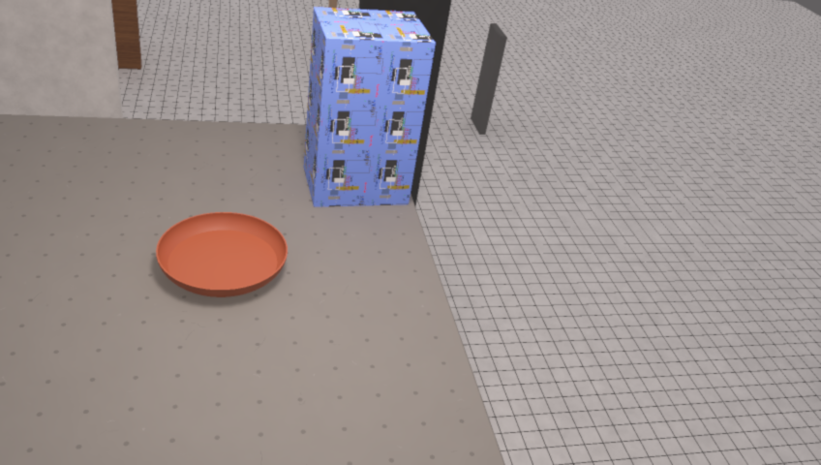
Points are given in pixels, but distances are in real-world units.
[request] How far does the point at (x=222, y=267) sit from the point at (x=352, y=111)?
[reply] Approximately 24.0 cm
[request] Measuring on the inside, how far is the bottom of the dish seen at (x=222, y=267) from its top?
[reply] Approximately 1.8 cm
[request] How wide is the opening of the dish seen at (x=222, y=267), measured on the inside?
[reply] Approximately 13.8 cm
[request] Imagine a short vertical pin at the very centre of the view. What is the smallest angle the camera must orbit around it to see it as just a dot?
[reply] Approximately 55°
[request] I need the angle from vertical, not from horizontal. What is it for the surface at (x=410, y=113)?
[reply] Approximately 0°
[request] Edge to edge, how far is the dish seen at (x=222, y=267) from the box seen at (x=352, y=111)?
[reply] Approximately 9.1 cm
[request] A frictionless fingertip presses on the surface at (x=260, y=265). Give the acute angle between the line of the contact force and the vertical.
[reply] Approximately 0°
